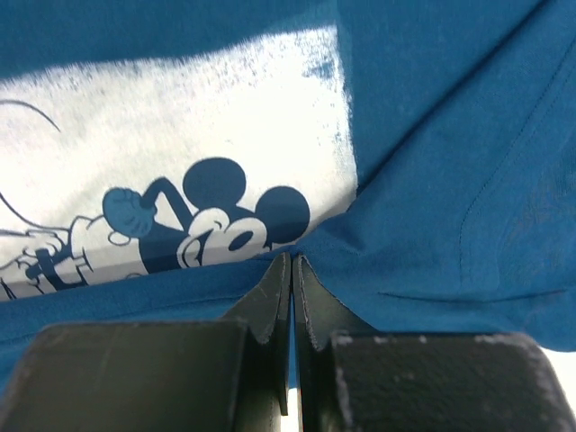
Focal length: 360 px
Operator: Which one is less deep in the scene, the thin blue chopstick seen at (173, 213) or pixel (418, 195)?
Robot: thin blue chopstick not found
Operator: Where in the image can you see the white chest graphic?
Robot: (179, 126)
